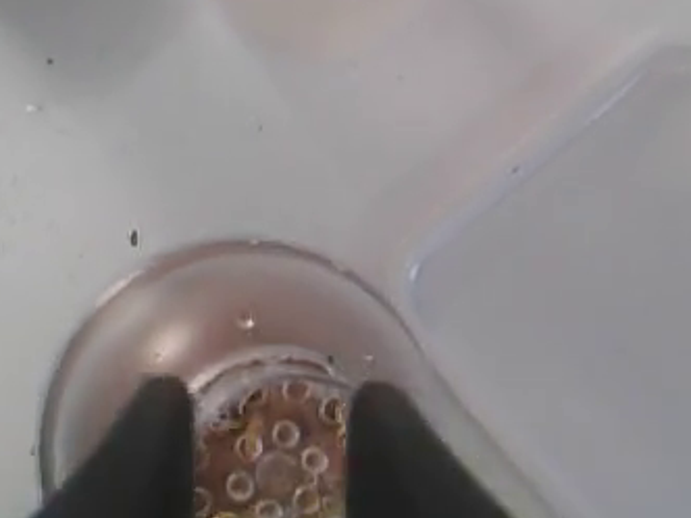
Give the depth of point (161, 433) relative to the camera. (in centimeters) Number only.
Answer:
10.1
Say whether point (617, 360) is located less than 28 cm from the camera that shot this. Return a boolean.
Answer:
False
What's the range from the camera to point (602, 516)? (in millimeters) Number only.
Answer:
380
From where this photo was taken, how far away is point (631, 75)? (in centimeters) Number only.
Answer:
41.8
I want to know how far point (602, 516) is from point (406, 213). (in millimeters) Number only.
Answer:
128
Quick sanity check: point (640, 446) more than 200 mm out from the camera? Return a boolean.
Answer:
True
